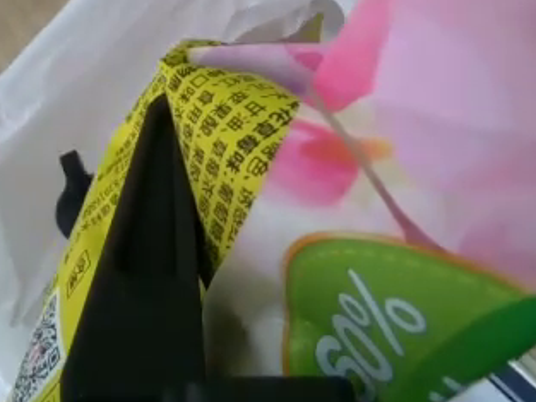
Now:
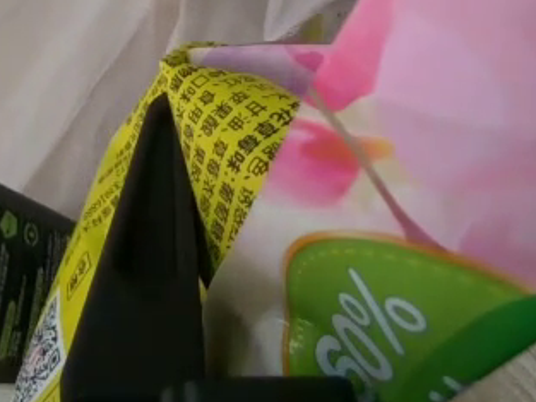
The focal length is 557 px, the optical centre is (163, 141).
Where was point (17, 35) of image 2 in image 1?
[126, 77]
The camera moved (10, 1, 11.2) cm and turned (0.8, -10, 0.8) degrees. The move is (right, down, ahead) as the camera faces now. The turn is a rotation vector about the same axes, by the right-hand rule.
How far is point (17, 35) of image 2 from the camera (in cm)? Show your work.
In image 1: (126, 77)
Lens distortion: small
Without the rotation = (126, 77) rotated by (-0.8, 10, -0.8) degrees = (223, 85)
Shift in x = 223 − 17 = 206 px
Pixels from centre = 223 − 163 = 60 px
Depth = (focal length × move right − pixels from centre × move ahead) / shift = (557 × 10 − 60 × 11.2) / 206 = (5570 − 672) / 206 = 4898 / 206 = 23.8 cm
